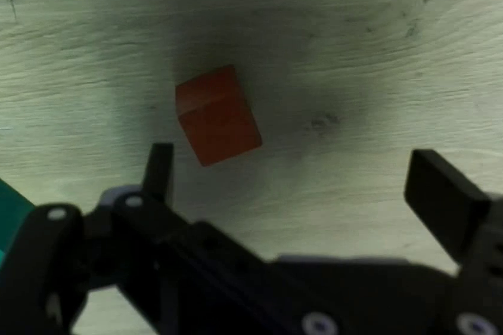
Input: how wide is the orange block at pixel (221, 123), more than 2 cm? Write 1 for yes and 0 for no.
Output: 1
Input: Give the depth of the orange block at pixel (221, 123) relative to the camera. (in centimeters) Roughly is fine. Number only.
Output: 24
